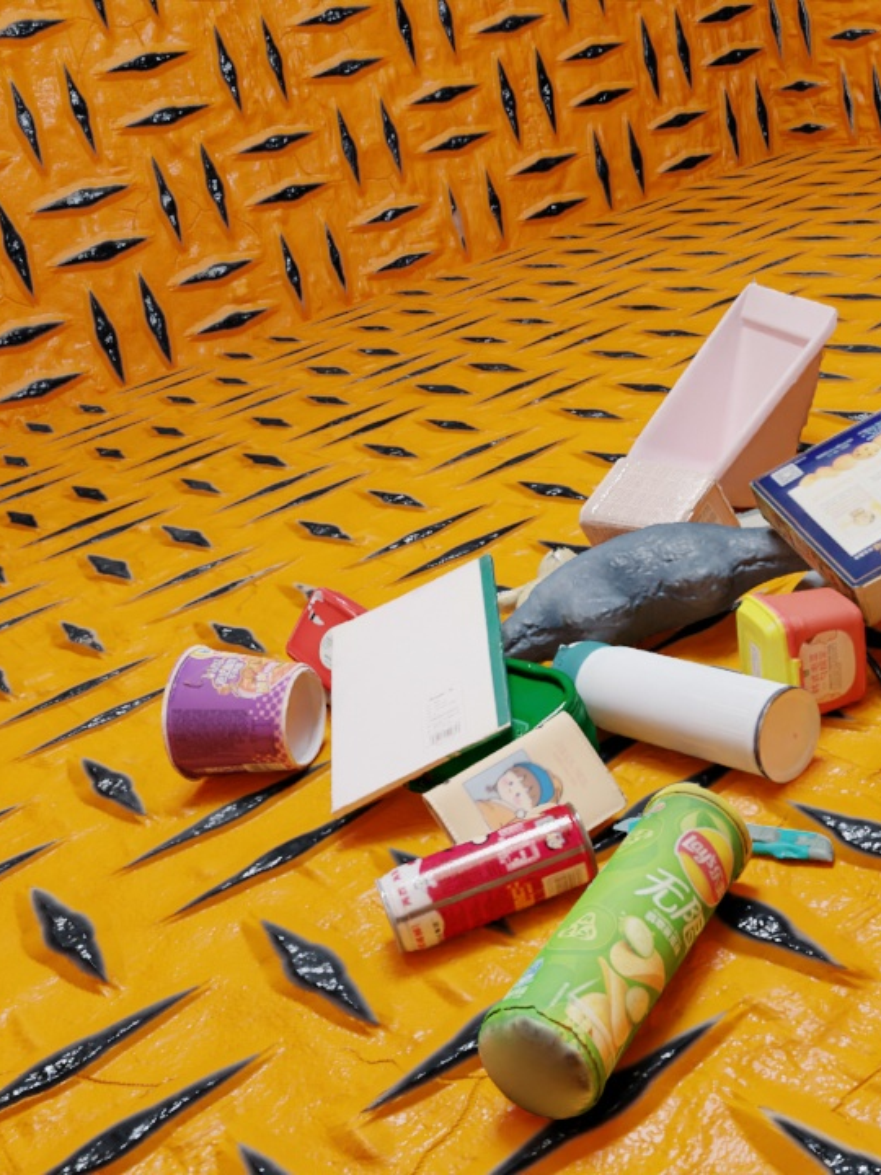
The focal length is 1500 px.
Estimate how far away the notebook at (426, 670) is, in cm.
113.3
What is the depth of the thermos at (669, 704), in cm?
108.7
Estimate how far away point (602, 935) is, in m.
0.798
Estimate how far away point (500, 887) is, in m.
0.917
